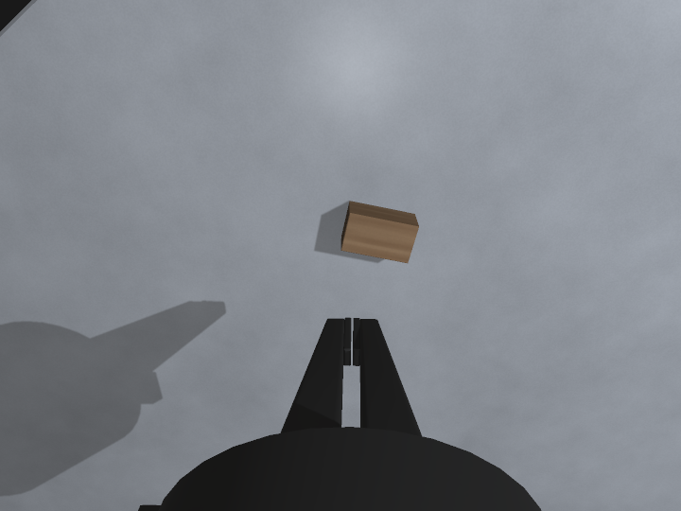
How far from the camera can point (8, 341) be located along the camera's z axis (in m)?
0.266

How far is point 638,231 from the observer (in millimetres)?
229

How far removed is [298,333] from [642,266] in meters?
0.182

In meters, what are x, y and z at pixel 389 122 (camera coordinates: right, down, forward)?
(0.022, -0.059, 0.207)

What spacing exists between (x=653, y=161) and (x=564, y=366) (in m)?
0.121

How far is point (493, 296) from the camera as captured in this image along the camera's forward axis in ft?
0.812

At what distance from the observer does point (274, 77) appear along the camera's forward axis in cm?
19.9

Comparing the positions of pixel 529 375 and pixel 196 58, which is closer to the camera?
pixel 196 58

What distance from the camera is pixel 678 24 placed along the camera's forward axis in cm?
18.8

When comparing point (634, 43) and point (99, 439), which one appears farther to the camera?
point (99, 439)

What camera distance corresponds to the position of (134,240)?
0.773 ft

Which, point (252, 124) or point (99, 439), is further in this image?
point (99, 439)

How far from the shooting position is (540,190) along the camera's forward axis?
22.0 cm

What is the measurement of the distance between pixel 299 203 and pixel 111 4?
11.1 centimetres

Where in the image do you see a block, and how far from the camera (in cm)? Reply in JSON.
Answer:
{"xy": [378, 232], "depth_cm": 21.4}

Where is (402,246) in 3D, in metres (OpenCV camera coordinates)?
(0.029, -0.004, 0.217)

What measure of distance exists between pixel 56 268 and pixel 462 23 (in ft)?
0.749

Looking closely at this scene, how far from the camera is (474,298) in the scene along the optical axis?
0.814 feet
